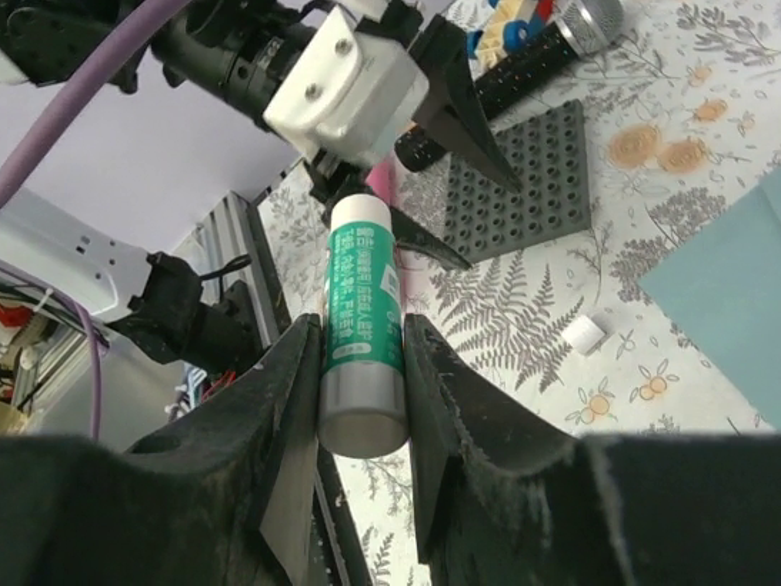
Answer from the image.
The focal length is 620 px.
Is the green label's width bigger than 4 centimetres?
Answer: No.
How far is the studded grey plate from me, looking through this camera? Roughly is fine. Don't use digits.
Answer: Fifty centimetres.
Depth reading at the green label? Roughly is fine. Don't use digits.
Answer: Fifteen centimetres.
